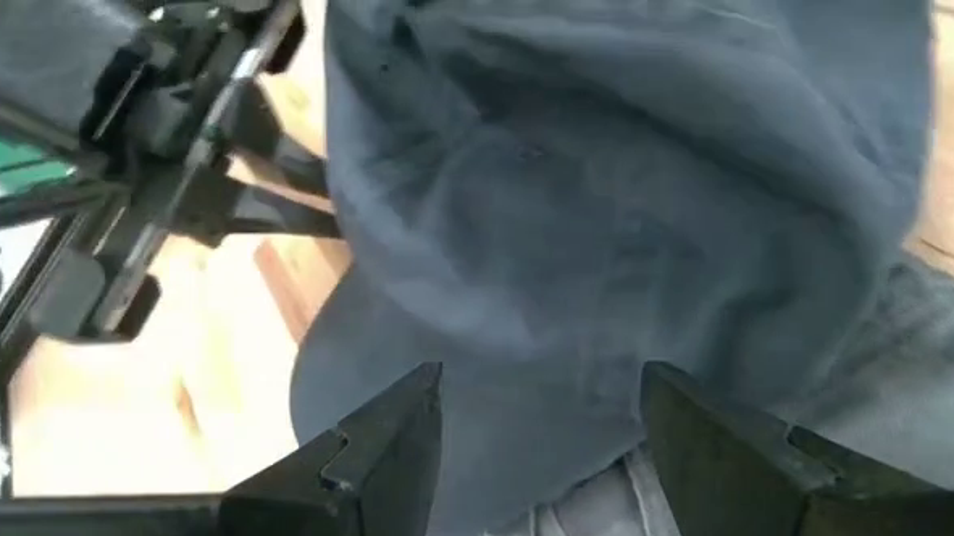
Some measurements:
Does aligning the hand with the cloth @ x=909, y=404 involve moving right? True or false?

True

